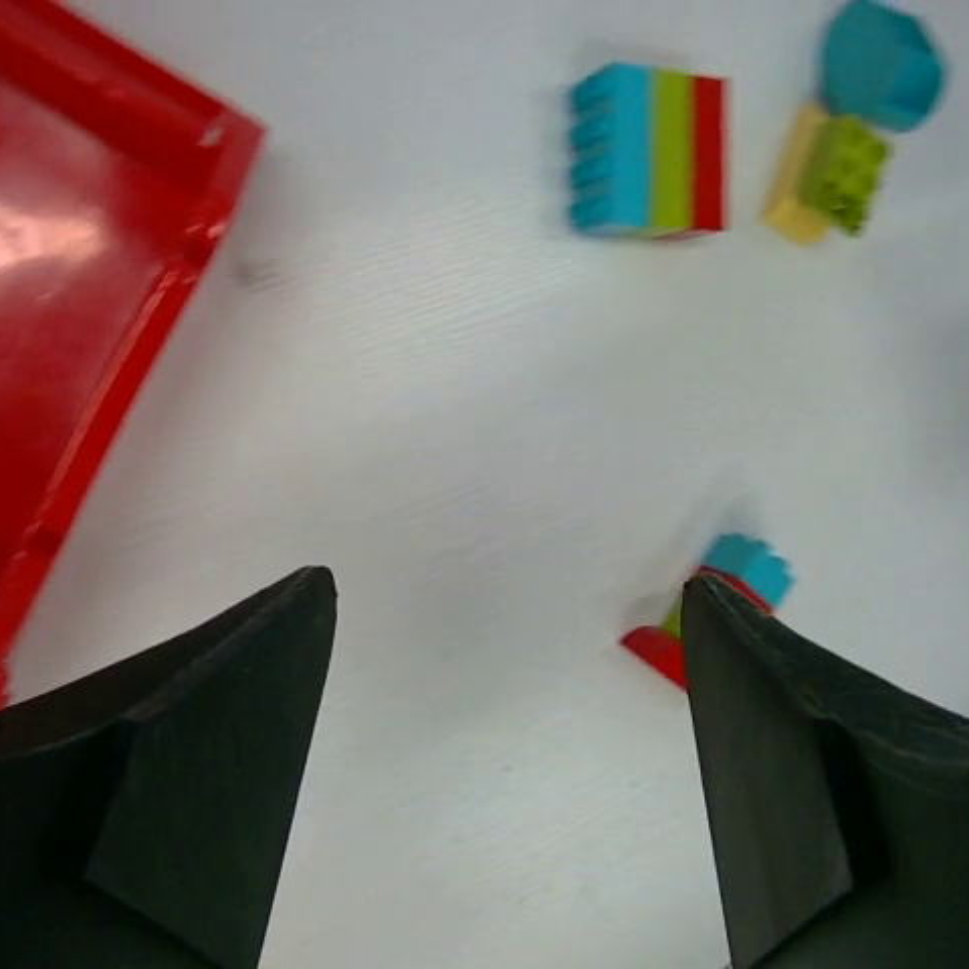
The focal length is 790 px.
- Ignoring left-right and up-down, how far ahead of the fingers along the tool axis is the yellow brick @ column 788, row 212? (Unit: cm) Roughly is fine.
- 27 cm.
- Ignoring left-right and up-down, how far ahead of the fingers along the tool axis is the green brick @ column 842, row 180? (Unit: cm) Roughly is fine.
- 26 cm.
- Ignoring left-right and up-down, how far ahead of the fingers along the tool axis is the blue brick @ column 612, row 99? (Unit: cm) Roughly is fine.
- 24 cm.
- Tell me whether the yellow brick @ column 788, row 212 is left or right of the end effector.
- Right.
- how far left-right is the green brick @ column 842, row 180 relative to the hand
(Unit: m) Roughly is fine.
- Right by 0.15 m.
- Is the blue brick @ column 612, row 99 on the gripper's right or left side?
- Right.
